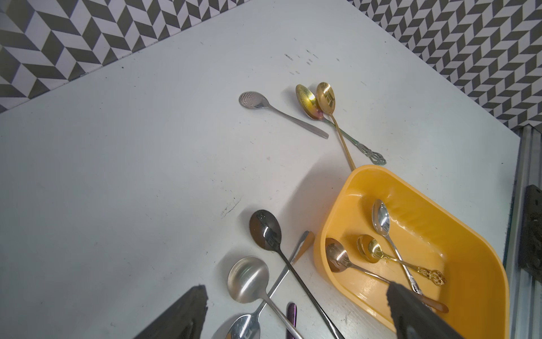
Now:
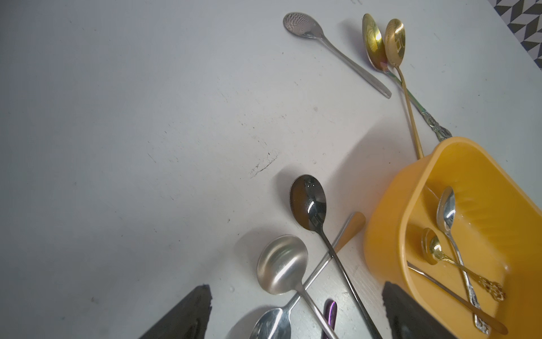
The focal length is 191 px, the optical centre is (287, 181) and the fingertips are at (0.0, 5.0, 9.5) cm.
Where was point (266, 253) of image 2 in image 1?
[232, 272]
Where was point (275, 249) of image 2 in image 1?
[239, 268]
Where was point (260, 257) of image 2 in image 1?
[229, 276]
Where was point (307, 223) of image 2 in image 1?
[264, 245]
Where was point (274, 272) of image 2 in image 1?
[240, 285]
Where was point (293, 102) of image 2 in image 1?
[250, 156]
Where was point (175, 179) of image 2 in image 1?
[165, 228]
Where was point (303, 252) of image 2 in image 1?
[261, 267]
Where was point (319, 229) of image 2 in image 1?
[276, 249]
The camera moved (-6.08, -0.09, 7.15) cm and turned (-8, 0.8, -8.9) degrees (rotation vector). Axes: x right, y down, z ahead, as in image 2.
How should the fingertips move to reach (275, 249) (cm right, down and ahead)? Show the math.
In image 1: (239, 268)
Lens distortion: small
Without the rotation = (239, 268) rotated by (8, -0.8, 8.9) degrees = (228, 230)
Parallax in x = 228 - 275 = -47 px
Pixels from centre = 228 - 287 = -59 px
Depth = (focal length * move right - pixels from centre * move ahead) / parallax = (191 * (-6.08) - (-59) * 7.15) / (-47) = (-1161.28 - (-421.85)) / (-47) = -739.43 / (-47) = 15.7 cm
Right of the camera ≈ -1.1 cm
Down from the camera ≈ 5.2 cm
From the fingertips = (right, down, depth) - fingertips = (-1.1, 5.2, 15.7) - (0.0, 5.0, 9.5) = (-1.1, 0.2, 6.2) cm
If I closed now, would that point be between the fingertips? no
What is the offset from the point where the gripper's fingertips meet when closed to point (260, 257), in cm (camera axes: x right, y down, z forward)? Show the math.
In image 1: (229, 276)
Lens distortion: small
Without the rotation = (229, 276) rotated by (8, -0.8, 8.9) degrees = (218, 236)
Parallax in x = 218 - 260 = -42 px
Pixels from centre = 218 - 287 = -69 px
Depth = (focal length * move right - pixels from centre * move ahead) / parallax = (191 * (-6.08) - (-69) * 7.15) / (-42) = (-1161.28 - (-493.35)) / (-42) = -667.93 / (-42) = 15.9 cm
Right of the camera ≈ -2.3 cm
Down from the camera ≈ 5.9 cm
From the fingertips = (right, down, depth) - fingertips = (-2.3, 5.9, 15.9) - (0.0, 5.0, 9.5) = (-2.3, 0.9, 6.4) cm
If I closed now, would that point be between the fingertips? no
